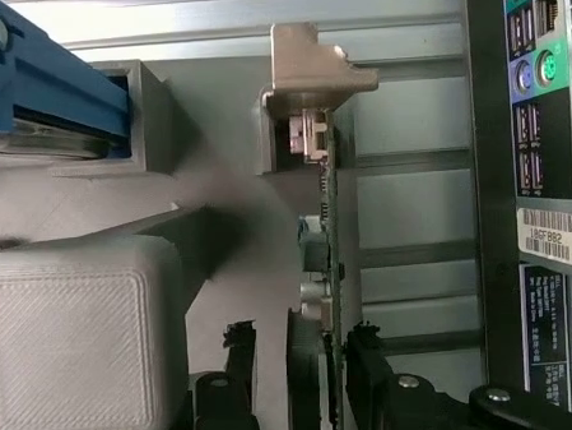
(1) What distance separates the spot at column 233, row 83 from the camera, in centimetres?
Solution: 20.8 centimetres
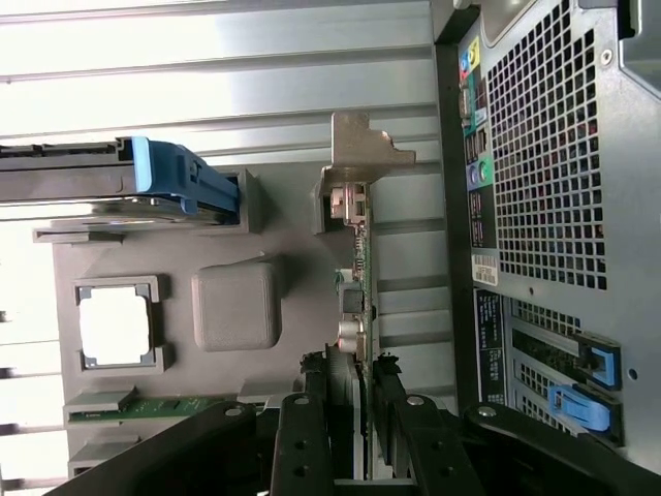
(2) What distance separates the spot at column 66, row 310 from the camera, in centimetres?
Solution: 27.4 centimetres
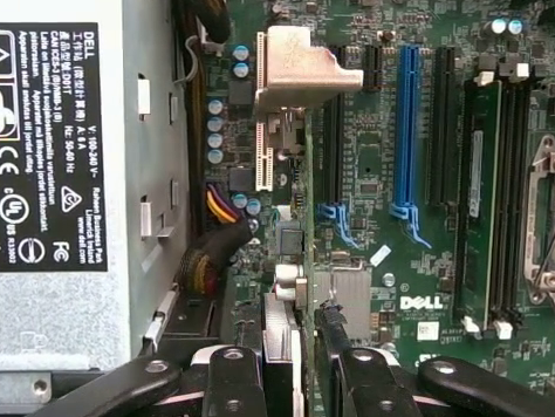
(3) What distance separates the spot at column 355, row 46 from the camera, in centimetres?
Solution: 25.9 centimetres
